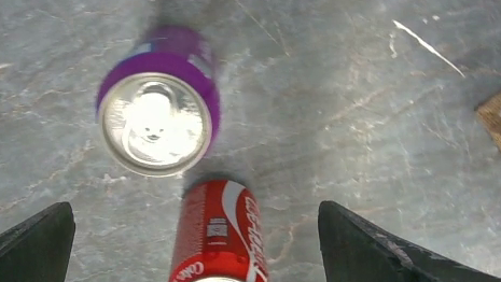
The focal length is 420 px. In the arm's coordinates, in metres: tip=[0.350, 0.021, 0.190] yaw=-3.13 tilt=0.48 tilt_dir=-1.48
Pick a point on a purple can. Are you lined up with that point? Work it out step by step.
Purple can: pixel (158, 106)
Spot straight below the gripper: (200, 142)
Error right in the picture ≈ -0.019 m
Error up in the picture ≈ 0.021 m
Picture right, in the arm's axes = (cos(yaw), sin(yaw)) = (cos(-3.13), sin(-3.13)) = (-1.000, -0.012)
Picture up, in the arm's axes = (-sin(yaw), cos(yaw)) = (0.012, -1.000)
Move = error right · picture right + error up · picture up = -0.019 · (-1.000, -0.012) + 0.021 · (0.012, -1.000) = (0.019, -0.021) m
Goal = tip + move = (0.350, 0.021) + (0.019, -0.021) = (0.369, 0.000) m
Distance to move = √(0.019² + (-0.021)²) = 0.028 m
Lined up (within 0.02 m)? 0.028 ≥ 0.02, so no
